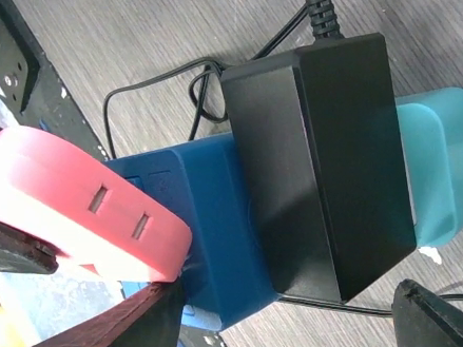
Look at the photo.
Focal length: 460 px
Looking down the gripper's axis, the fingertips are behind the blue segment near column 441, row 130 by 25 millimeters.
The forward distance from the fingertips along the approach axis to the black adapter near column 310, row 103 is 14 millimeters.
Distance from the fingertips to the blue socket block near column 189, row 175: 49 millimeters.
